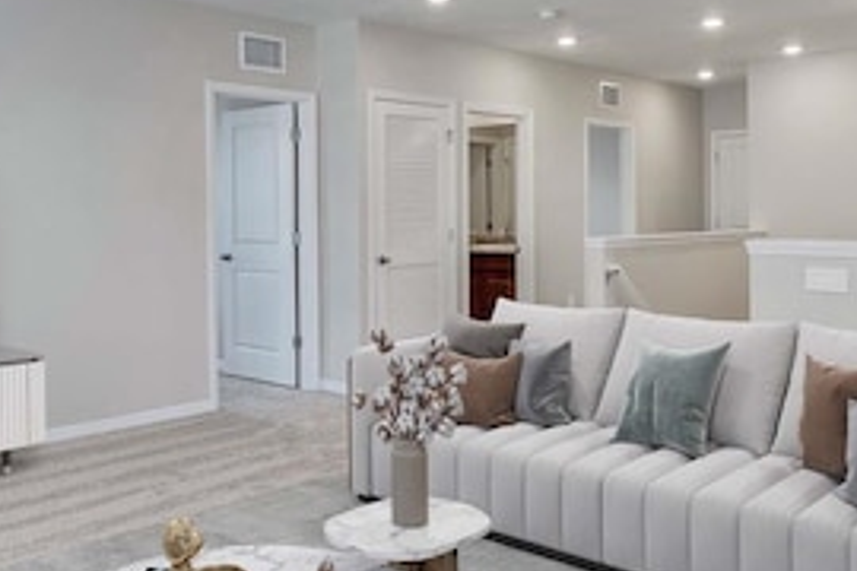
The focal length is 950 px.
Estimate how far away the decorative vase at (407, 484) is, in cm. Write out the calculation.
Edges: (409, 439), (409, 529)
True size ~ 24.2 cm
Size in the image = 529 - 439 = 90 px
Depth = focal length * true size / size in the image = 950 * 24.2 / 90 = 255.4 cm
